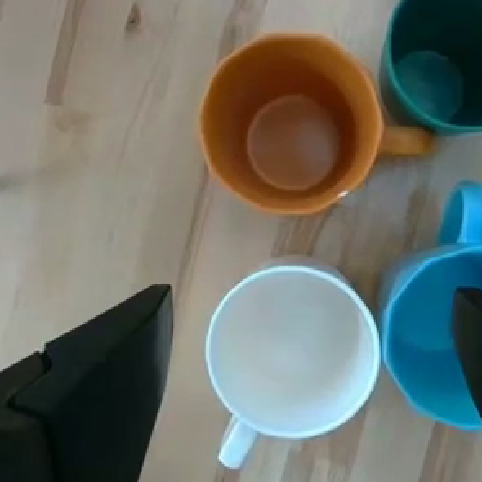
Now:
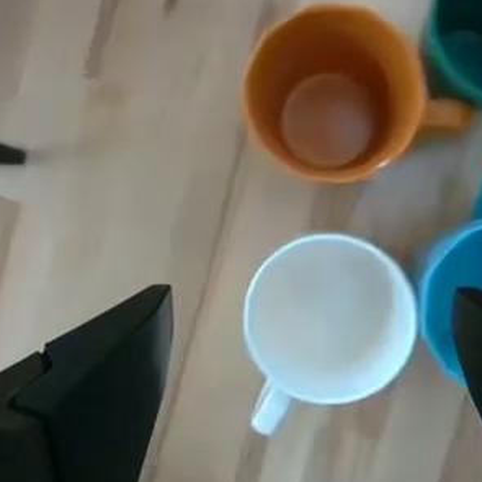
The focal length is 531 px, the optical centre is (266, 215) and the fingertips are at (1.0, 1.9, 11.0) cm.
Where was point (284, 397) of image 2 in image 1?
[249, 432]
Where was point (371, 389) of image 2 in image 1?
[338, 421]
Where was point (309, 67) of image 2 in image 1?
[271, 92]
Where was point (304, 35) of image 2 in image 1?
[262, 63]
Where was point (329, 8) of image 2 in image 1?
[285, 38]
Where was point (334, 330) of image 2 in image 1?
[299, 362]
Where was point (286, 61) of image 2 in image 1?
[242, 90]
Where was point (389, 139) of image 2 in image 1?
[354, 162]
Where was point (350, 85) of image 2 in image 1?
[314, 107]
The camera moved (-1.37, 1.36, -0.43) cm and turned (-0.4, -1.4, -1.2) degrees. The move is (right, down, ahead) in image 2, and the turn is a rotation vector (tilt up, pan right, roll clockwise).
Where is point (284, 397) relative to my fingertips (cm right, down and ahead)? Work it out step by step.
In image 1: (249, 432)
Lens distortion: small
Corrected for the turn = (249, 432) rotated by (0.4, 1.4, 1.2) degrees = (258, 427)
Shift in y = 427 - 397 = 30 px
Pixels from centre = 427 - 215 = 212 px
Depth = (focal length · move down - pixels from centre · move ahead) / shift = (531 · 1.36 - 212 · (-0.43)) / 30 = (722.16 - (-91.16)) / 30 = 813.32 / 30 = 27.1 cm
Right of the camera = (x - centre x) · depth / focal length = (284 - 266) · 27.1 / 531 = 0.9 cm
Down from the camera = (y - centre y) · depth / focal length = (397 - 215) · 27.1 / 531 = 9.3 cm
Offset = (right, down, depth) - fingertips = (0.9, 9.3, 27.1) - (1.0, 1.9, 11.0) = (-0.1, 7.4, 16.1) cm
Is that point where the fingertips would close? no
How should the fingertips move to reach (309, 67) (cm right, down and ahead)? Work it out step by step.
In image 1: (271, 92)
Lens distortion: small
Corrected for the turn = (271, 92) rotated by (0.4, 1.4, 1.2) degrees = (287, 88)
Shift in x = 287 - 309 = -22 px
Pixels from centre = 287 - 266 = 21 px
Depth = (focal length · move right - pixels from centre · move ahead) / shift = (531 · (-1.37) - 21 · (-0.43)) / (-22) = (-727.47 - (-9.03)) / (-22) = -718.44 / (-22) = 32.7 cm
Right of the camera = (x - centre x) · depth / focal length = (309 - 266) · 32.7 / 531 = 2.6 cm
Down from the camera = (y - centre y) · depth / focal length = (67 - 215) · 32.7 / 531 = -9.1 cm
Offset = (right, down, depth) - fingertips = (2.6, -9.1, 32.7) - (1.0, 1.9, 11.0) = (1.6, -11.0, 21.7) cm
Is that point where the fingertips would close? no
